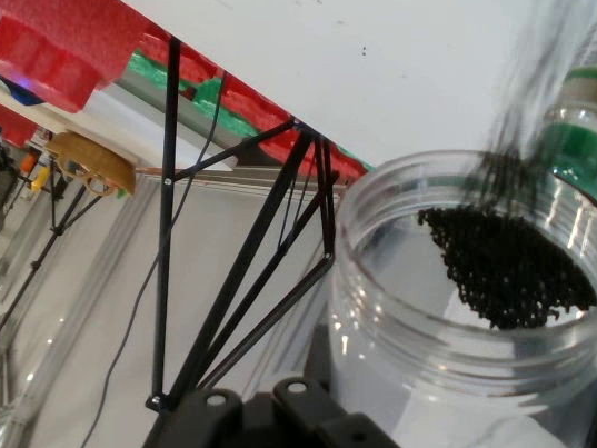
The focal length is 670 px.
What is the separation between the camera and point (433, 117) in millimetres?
583

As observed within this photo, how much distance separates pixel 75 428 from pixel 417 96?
203.0cm

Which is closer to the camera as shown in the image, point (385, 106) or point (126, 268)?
point (385, 106)

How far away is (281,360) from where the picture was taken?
3.674ft

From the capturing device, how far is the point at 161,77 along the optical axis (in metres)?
1.14

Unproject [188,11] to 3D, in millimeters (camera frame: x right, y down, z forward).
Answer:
(-102, -196, 631)

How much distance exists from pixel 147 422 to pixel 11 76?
1205 mm

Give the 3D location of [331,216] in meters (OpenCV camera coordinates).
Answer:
(0.043, -0.010, 0.874)

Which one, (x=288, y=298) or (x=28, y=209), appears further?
(x=28, y=209)

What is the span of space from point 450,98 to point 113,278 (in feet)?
7.64

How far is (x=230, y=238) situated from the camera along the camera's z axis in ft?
5.93

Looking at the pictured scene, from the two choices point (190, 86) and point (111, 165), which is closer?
point (190, 86)

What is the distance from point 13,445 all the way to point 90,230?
94.7 centimetres

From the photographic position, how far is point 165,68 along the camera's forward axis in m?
1.10

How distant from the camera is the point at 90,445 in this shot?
6.595 ft

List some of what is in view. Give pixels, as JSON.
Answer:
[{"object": "jar", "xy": [471, 339]}]

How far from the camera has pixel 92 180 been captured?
2.35 m

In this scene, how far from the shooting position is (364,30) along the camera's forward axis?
1.609ft
